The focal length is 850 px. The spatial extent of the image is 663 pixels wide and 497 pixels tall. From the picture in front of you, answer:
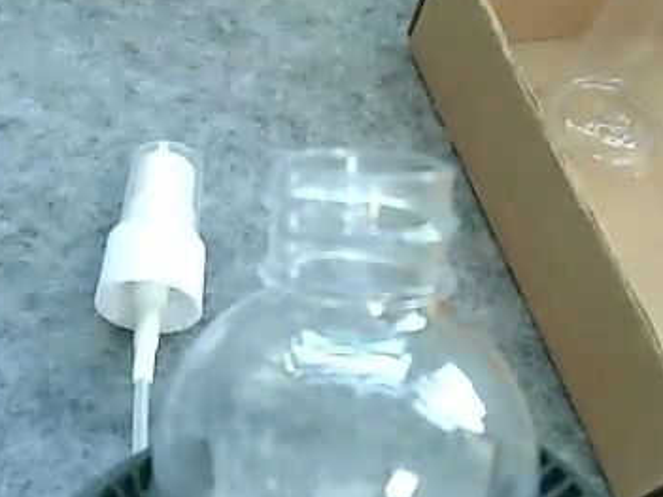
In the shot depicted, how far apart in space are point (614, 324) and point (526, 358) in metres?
0.030

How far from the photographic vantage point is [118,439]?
174 mm

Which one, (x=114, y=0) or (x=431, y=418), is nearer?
(x=431, y=418)

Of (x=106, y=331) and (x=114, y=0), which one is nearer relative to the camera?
(x=106, y=331)

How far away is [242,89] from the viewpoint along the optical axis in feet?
0.773

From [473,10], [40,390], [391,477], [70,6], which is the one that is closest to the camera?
[391,477]

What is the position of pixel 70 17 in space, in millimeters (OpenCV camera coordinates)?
(-72, -64, 238)

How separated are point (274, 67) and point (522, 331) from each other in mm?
101

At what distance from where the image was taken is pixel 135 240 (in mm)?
176

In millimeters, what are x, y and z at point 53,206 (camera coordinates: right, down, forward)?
(-66, -10, 202)

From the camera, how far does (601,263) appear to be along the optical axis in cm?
18.1

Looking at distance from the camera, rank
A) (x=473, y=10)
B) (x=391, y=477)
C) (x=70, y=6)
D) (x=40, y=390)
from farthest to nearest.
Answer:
(x=70, y=6)
(x=473, y=10)
(x=40, y=390)
(x=391, y=477)

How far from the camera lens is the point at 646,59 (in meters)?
0.266

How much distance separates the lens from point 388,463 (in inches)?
4.24

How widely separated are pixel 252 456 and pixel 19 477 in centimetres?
7.8

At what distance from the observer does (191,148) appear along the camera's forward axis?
0.220m

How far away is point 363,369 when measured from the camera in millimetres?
113

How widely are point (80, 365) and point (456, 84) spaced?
0.400 ft

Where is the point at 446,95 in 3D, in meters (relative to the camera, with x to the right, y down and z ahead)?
(0.031, -0.042, 0.237)

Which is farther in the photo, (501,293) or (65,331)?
(501,293)

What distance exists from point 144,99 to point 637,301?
13.3cm

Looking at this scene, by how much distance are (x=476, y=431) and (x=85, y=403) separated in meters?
0.096

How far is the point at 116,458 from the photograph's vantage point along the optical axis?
171 millimetres
